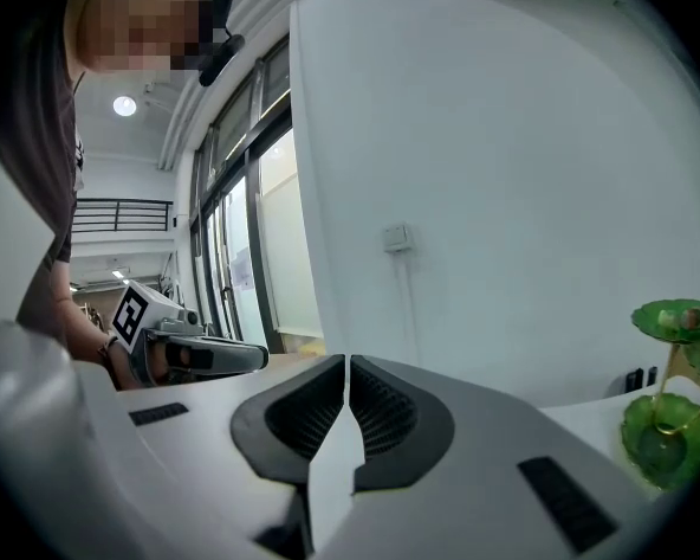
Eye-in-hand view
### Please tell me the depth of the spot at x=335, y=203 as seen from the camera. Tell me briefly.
The spot at x=335, y=203 is at a depth of 65.5 cm.

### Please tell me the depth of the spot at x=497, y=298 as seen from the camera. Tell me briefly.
The spot at x=497, y=298 is at a depth of 41.8 cm.

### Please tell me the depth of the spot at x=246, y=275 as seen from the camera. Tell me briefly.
The spot at x=246, y=275 is at a depth of 170.1 cm.

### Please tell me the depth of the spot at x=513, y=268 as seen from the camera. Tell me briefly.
The spot at x=513, y=268 is at a depth of 38.5 cm.

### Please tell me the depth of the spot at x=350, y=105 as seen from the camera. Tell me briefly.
The spot at x=350, y=105 is at a depth of 56.0 cm.

